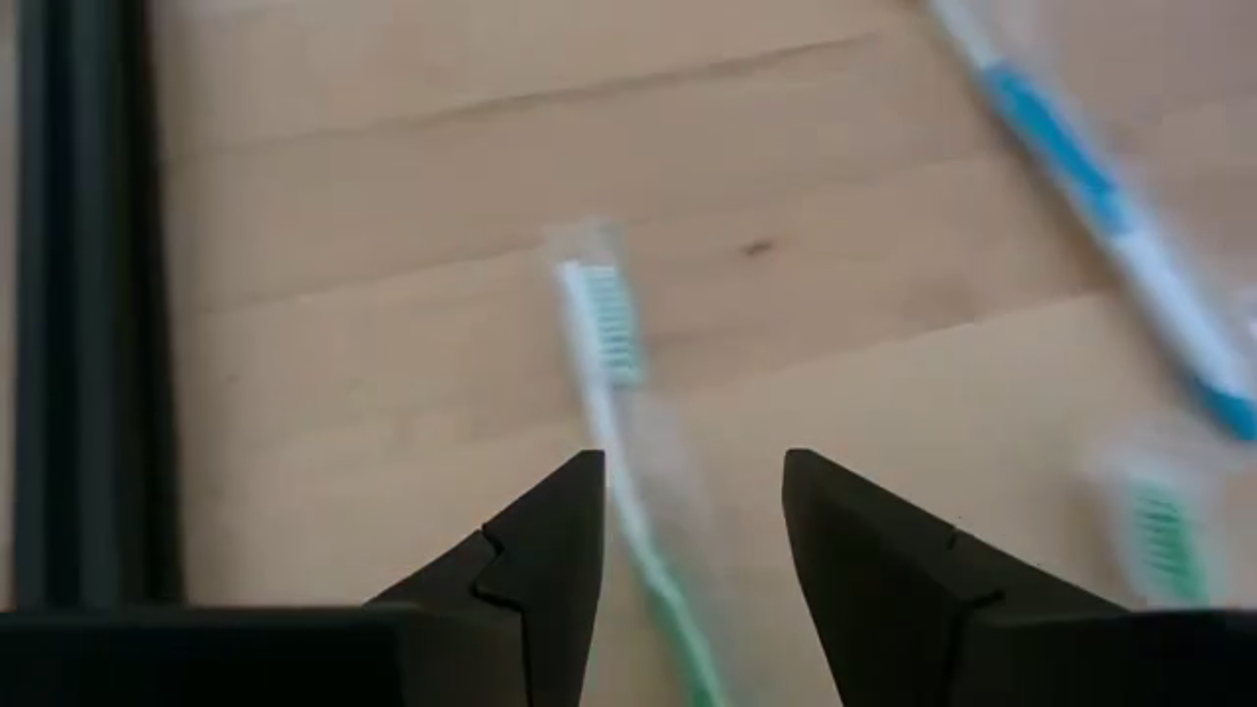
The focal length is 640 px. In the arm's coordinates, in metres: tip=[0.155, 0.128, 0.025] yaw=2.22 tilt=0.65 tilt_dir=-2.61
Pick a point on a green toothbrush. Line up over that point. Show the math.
Green toothbrush: at (611, 374)
Going straight down, the gripper lands at: (667, 488)
Error right in the picture: about -0.013 m
Error up in the picture: about 0.026 m
Picture right, in the arm's axes = (cos(yaw), sin(yaw)) = (cos(2.22), sin(2.22)) = (-0.605, 0.797)
Picture up, in the arm's axes = (-sin(yaw), cos(yaw)) = (-0.797, -0.605)
Move = error right * picture right + error up * picture up = -0.013 * (-0.605, 0.797) + 0.026 * (-0.797, -0.605) = (-0.013, -0.026) m
Target = tip + move = (0.155, 0.128) + (-0.013, -0.026) = (0.142, 0.102) m
Distance to move = sqrt((-0.013)^2 + (-0.026)^2) = 0.029 m
Lined up already (within 0.02 m)? 0.029 >= 0.02, so no
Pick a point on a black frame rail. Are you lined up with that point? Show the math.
Black frame rail: at (89, 295)
Going straight down, the gripper lands at: (667, 488)
Error right in the picture: about -0.125 m
Error up in the picture: about 0.039 m
Picture right, in the arm's axes = (cos(yaw), sin(yaw)) = (cos(2.22), sin(2.22)) = (-0.605, 0.797)
Picture up, in the arm's axes = (-sin(yaw), cos(yaw)) = (-0.797, -0.605)
Move = error right * picture right + error up * picture up = -0.125 * (-0.605, 0.797) + 0.039 * (-0.797, -0.605) = (0.045, -0.123) m
Target = tip + move = (0.155, 0.128) + (0.045, -0.123) = (0.200, 0.005) m
Distance to move = sqrt(0.045^2 + (-0.123)^2) = 0.131 m
Lined up (within 0.02 m)? 0.131 >= 0.02, so no
